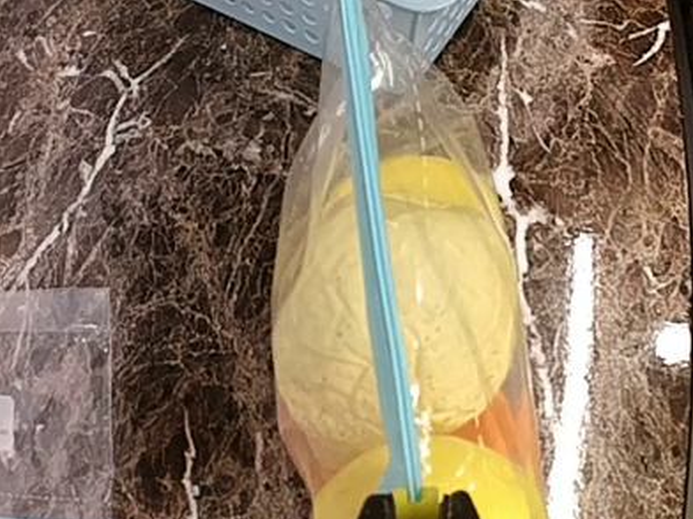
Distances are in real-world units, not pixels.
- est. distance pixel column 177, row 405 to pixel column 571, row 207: 22.2 centimetres
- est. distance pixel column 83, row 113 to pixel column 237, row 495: 22.7 centimetres
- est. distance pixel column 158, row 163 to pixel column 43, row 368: 12.4 centimetres
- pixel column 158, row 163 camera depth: 31.6 centimetres
